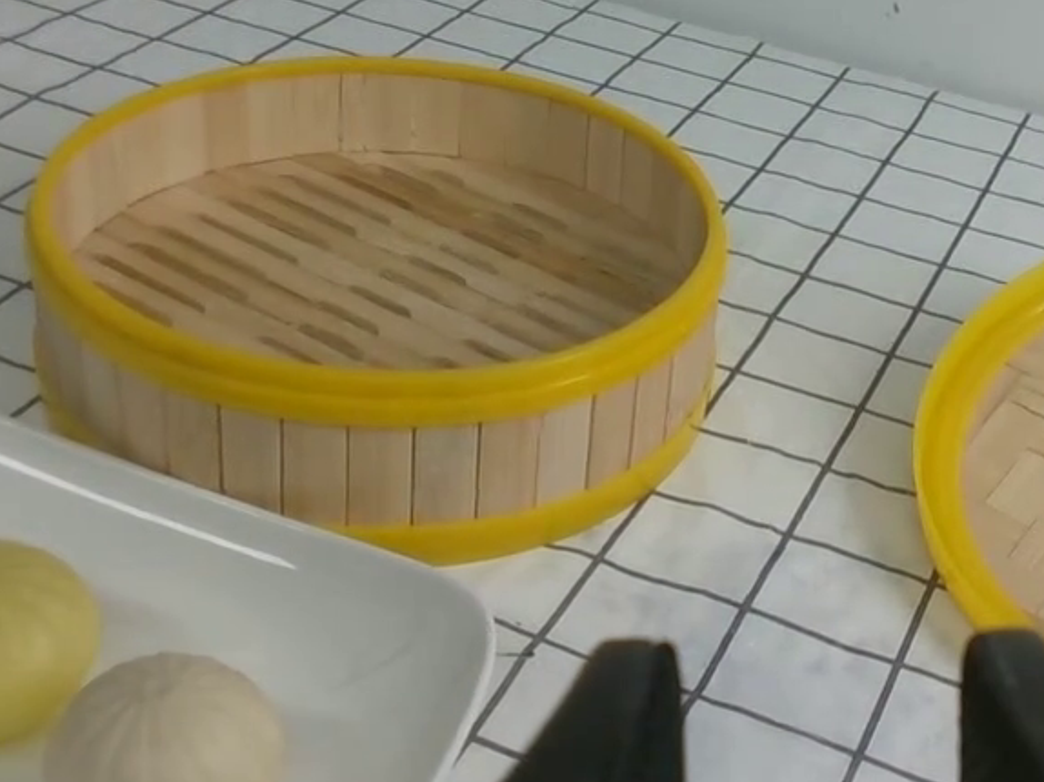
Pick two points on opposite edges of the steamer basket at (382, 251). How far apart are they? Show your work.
Actual size ≈ 21.3 cm
Edge pixels: (27, 236), (714, 361)
Size in the image = √((714 - 27)² + (361 - 236)²) = 698 px
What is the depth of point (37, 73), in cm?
74.4
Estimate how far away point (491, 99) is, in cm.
64.3
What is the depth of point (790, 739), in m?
0.45
